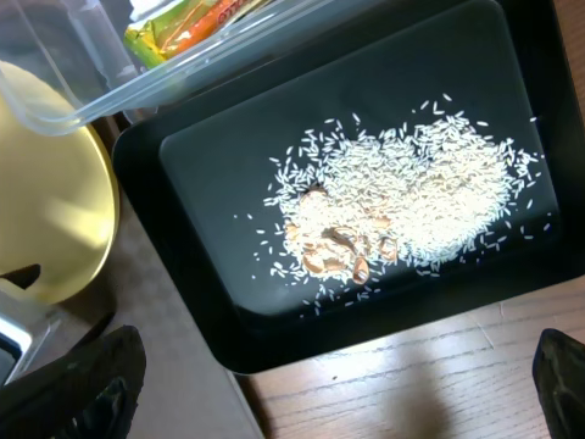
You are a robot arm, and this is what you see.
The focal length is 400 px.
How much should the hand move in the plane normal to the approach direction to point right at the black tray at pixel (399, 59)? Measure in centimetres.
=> right 4.0 centimetres, up 5.9 centimetres
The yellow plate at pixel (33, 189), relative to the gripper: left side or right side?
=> left
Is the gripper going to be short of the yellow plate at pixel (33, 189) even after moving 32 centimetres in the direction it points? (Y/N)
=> N
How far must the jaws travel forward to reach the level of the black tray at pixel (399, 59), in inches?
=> 7.8 inches
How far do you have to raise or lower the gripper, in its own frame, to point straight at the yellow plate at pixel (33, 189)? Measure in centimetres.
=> down 3.4 centimetres
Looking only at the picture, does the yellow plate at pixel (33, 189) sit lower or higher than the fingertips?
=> higher
